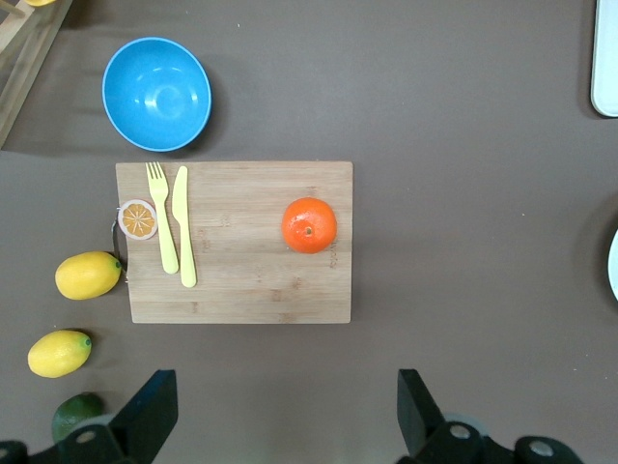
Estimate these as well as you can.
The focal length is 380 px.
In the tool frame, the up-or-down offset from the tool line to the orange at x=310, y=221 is 5 centimetres up.
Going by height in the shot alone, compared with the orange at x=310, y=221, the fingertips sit lower.
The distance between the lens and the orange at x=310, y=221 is 47 centimetres.
